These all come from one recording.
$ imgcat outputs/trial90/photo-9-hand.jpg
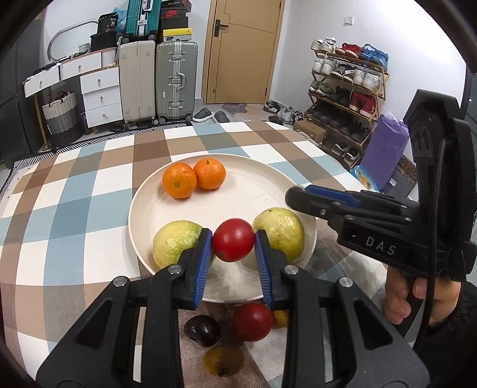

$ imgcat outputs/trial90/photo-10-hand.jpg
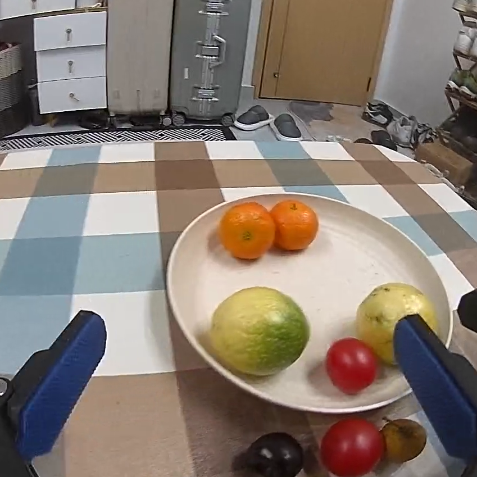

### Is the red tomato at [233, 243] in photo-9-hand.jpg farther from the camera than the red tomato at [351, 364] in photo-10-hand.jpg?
No

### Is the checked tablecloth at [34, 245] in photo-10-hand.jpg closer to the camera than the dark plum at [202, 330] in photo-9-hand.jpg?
No

